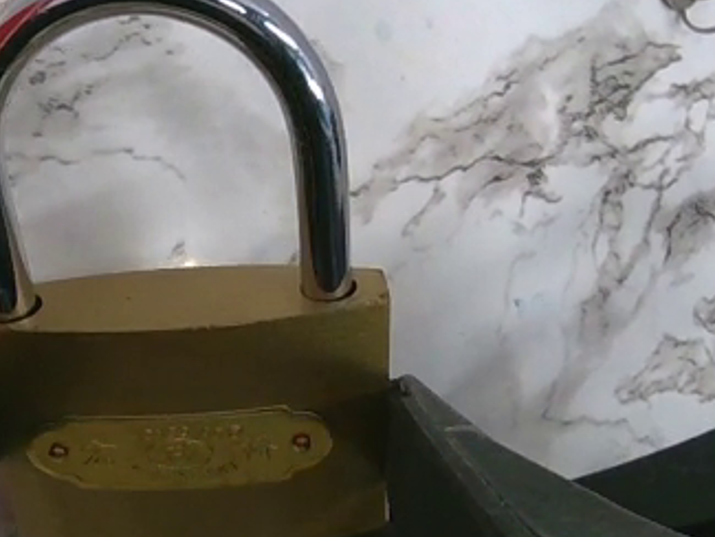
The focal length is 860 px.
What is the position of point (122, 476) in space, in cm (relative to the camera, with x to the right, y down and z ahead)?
(-3.8, 3.4, 13.5)

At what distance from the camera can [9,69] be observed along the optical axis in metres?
0.11

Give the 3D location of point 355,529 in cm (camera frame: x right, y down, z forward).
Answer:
(-0.1, 4.5, 15.1)

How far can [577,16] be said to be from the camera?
0.767ft

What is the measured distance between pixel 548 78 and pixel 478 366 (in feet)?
0.25

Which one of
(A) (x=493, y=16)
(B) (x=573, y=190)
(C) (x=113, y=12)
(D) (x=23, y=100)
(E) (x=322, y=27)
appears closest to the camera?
(C) (x=113, y=12)

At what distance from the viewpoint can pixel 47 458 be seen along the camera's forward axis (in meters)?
0.13

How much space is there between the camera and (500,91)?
0.22 m

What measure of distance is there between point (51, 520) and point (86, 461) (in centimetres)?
1.6

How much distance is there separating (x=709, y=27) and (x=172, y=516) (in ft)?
0.71

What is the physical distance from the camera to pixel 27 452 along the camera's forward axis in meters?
0.13

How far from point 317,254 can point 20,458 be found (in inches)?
2.34

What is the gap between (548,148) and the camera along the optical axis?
0.23 metres

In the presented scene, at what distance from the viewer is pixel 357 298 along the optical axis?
132 mm

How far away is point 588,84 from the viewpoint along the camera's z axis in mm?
241

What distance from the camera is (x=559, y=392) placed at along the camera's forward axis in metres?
0.25

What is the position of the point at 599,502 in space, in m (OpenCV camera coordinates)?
(0.025, 0.025, 0.096)

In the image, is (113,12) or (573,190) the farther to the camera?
(573,190)

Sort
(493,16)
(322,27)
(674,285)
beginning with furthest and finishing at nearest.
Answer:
1. (674,285)
2. (493,16)
3. (322,27)

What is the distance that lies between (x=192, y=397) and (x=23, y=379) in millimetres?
27

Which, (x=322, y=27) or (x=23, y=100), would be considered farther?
(x=322, y=27)

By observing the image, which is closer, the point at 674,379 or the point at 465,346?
the point at 465,346

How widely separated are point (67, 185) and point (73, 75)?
2.0 centimetres
